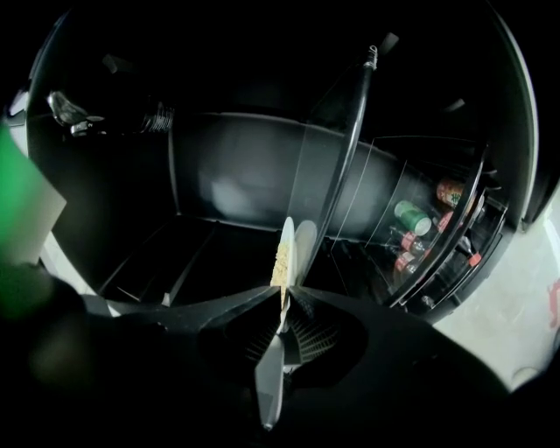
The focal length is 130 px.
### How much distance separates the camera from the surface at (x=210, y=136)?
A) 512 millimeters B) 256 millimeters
B

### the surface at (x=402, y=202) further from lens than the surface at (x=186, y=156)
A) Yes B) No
A

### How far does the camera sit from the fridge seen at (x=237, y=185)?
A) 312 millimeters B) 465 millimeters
A

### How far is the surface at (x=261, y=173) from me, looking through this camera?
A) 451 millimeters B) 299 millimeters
B

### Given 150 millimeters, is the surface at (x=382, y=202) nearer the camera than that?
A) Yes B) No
B

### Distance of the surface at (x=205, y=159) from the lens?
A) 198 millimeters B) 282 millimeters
B

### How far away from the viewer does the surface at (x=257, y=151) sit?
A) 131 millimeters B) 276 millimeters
B

